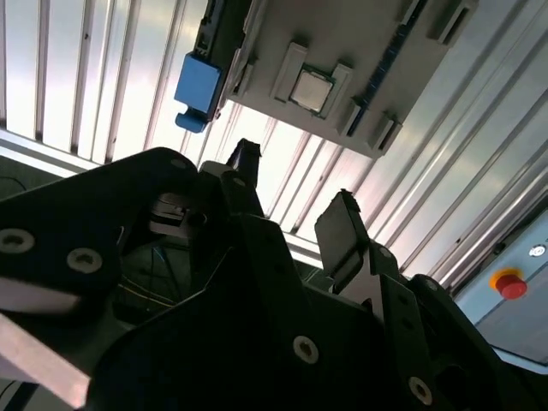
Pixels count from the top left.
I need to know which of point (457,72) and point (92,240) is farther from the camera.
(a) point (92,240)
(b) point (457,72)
b
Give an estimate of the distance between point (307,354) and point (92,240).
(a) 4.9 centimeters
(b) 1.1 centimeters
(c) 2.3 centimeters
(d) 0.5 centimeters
a
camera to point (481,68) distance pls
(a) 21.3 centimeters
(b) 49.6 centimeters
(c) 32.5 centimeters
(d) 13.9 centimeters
c
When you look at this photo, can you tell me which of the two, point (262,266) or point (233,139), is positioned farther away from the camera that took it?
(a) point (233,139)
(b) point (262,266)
a
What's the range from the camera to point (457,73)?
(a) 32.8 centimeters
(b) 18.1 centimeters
a
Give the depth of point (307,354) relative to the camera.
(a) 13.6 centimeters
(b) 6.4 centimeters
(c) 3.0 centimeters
b
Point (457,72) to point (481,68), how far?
2.2 centimeters
